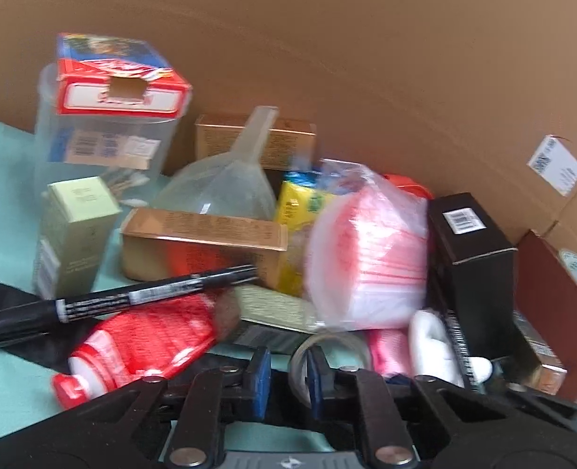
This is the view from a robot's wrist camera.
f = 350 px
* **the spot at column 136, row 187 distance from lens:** 0.20m
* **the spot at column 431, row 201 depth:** 0.28m
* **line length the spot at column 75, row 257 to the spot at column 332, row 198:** 0.13m
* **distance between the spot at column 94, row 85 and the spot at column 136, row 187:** 0.08m
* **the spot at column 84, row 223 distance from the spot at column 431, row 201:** 0.26m
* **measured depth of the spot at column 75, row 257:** 0.12m
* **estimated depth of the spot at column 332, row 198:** 0.19m
